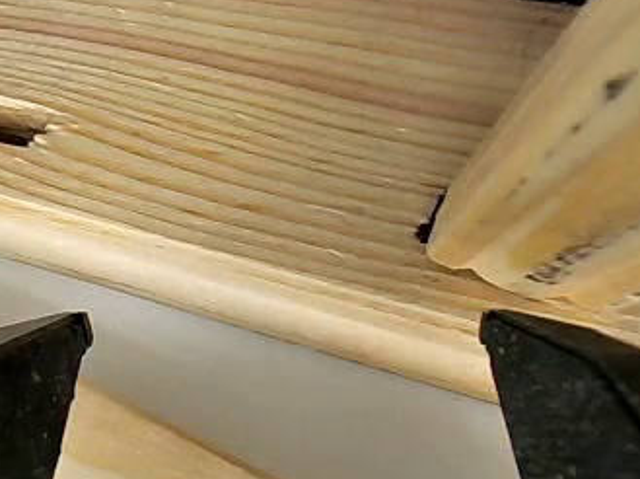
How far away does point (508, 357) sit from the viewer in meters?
0.09

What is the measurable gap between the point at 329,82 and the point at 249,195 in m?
0.04

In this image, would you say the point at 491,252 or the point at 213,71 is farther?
the point at 213,71

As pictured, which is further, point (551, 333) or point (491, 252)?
point (491, 252)

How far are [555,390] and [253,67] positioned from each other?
121mm

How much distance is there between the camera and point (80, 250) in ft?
0.48

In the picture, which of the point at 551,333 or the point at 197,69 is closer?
the point at 551,333

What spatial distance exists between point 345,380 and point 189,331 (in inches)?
1.67

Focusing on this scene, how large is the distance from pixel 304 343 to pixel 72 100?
3.59 inches

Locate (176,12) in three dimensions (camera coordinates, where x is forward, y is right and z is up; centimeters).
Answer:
(18.4, -4.5, 6.9)

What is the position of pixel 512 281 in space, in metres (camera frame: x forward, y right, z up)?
(0.115, 0.036, -0.008)

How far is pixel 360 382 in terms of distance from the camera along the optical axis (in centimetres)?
14.0

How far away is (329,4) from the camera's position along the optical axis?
18.3 centimetres

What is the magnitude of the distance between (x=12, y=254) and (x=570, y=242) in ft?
0.47

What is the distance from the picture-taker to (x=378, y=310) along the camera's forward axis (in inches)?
4.70

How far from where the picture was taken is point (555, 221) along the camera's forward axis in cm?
9.4

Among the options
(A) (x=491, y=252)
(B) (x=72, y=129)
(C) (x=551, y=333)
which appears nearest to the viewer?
(C) (x=551, y=333)

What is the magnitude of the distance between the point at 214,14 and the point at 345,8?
0.128 ft

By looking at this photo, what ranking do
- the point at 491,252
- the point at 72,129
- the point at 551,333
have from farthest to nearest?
the point at 72,129, the point at 491,252, the point at 551,333

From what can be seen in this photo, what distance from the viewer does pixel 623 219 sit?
0.09 m

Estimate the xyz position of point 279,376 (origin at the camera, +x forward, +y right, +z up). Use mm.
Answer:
(142, -10, -34)

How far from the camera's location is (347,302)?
0.398ft

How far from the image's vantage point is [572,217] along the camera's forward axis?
0.300 ft
